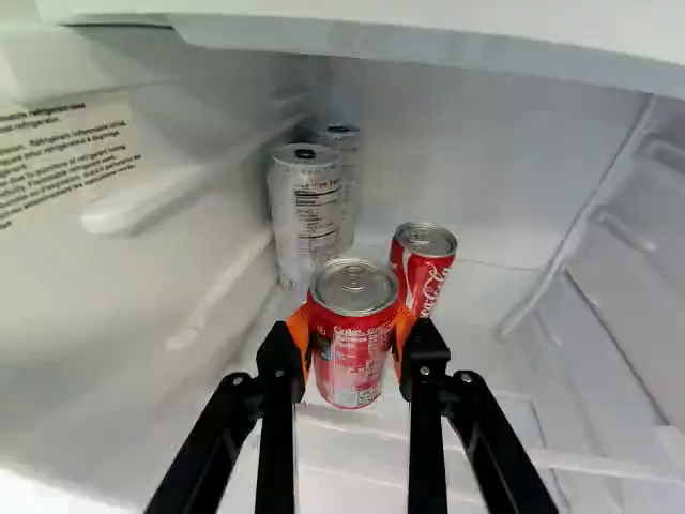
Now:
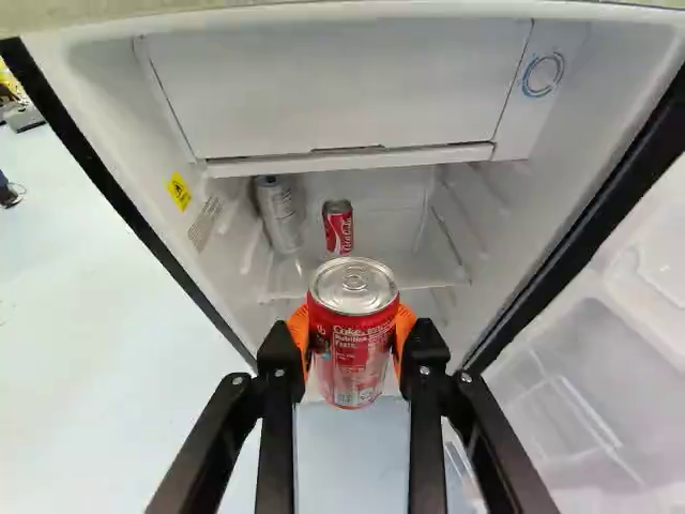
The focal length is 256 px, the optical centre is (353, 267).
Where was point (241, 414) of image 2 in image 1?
on the gripper
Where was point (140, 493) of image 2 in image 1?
out of view
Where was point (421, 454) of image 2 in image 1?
on the gripper
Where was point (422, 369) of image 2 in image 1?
on the gripper
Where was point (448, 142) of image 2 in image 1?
out of view
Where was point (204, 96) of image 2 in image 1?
out of view
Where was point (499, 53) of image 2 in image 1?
out of view
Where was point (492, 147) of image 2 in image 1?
out of view
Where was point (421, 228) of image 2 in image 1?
[529, 303]
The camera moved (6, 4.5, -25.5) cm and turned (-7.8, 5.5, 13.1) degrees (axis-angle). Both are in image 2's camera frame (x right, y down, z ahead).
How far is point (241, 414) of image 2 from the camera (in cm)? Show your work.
Match in image 1: it moves with the camera, so can't triangulate
Depth by eye ≈ 11.4 cm
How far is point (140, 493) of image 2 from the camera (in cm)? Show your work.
Match in image 1: out of view, so can't triangulate
Depth by eye ≈ 57.4 cm
